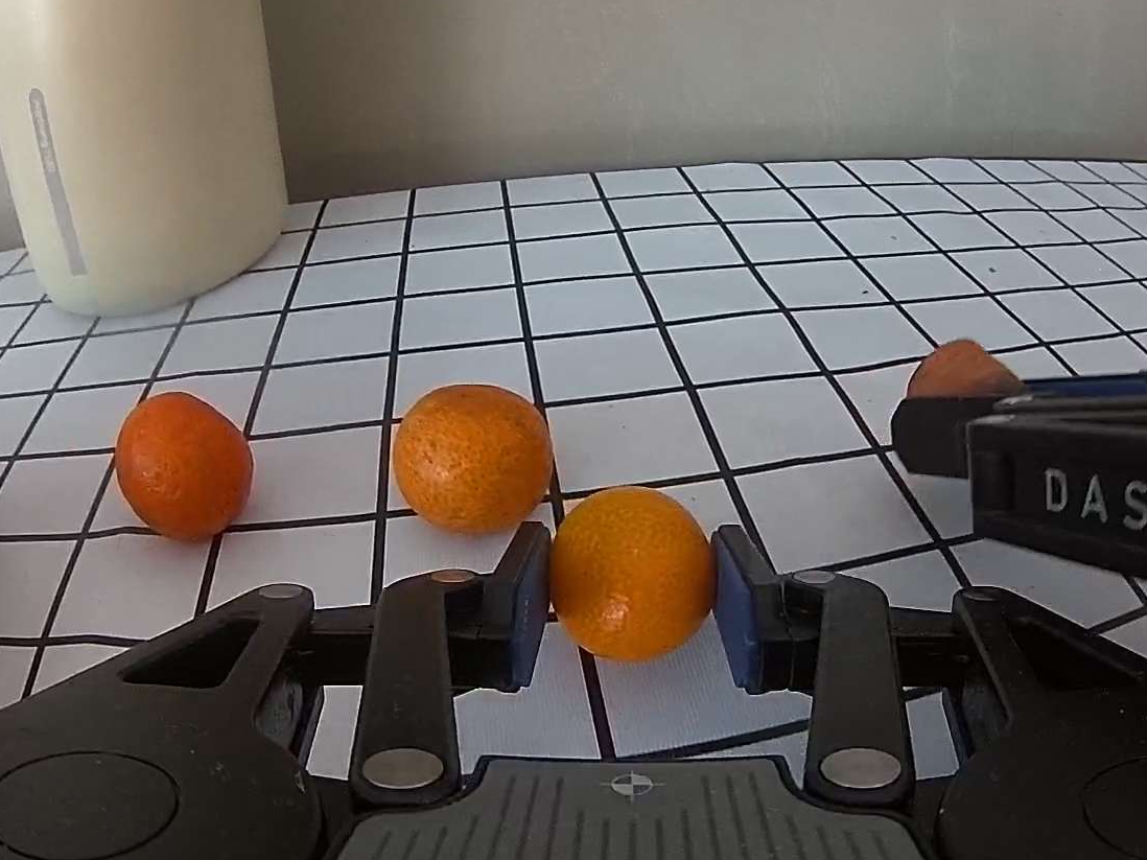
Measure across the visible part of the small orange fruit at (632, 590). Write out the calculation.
True size: about 3.3 cm
Endpoints: (632, 487), (632, 659)
Size in the image = 659 - 487 = 172 px
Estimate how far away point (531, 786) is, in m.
0.06
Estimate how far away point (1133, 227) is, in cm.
37.8
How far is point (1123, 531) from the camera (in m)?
0.08
